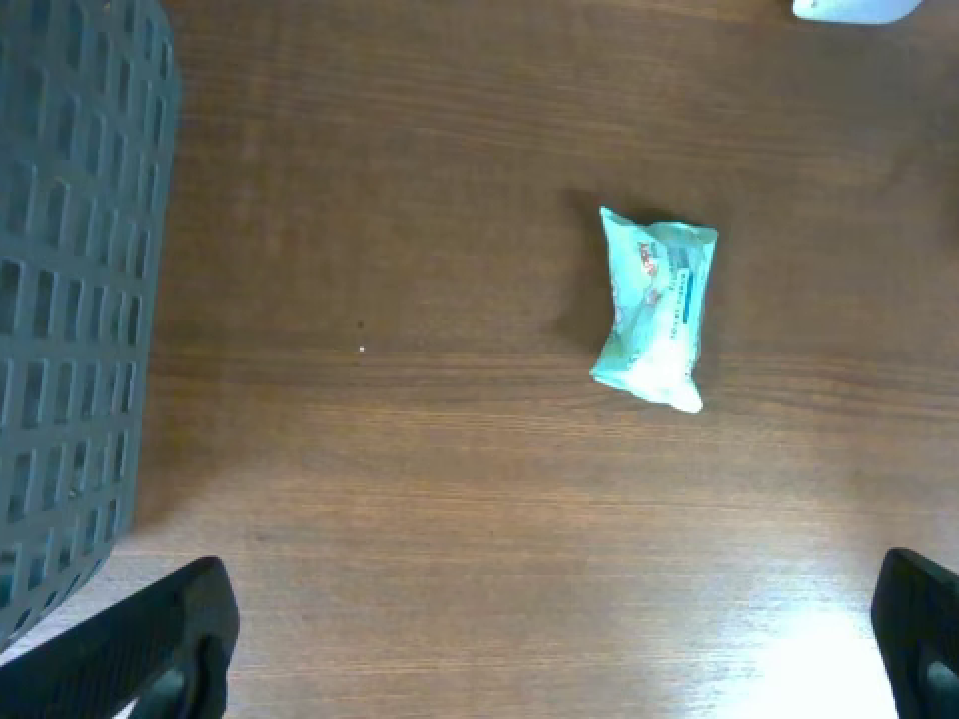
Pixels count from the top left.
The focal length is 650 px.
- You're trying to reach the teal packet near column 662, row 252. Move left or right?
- Right.
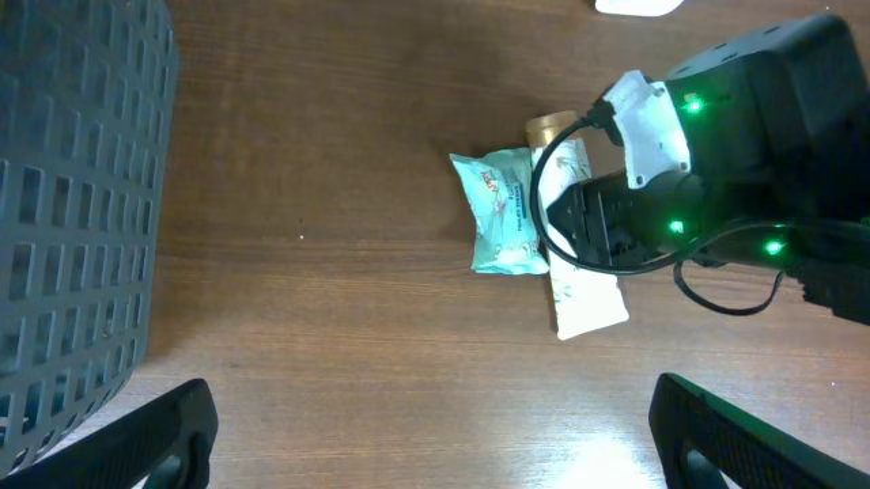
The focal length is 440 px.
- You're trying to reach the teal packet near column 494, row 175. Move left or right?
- Right.
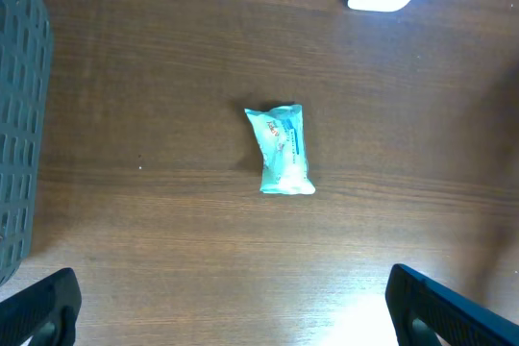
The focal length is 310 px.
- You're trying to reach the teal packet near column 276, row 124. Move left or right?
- Right.
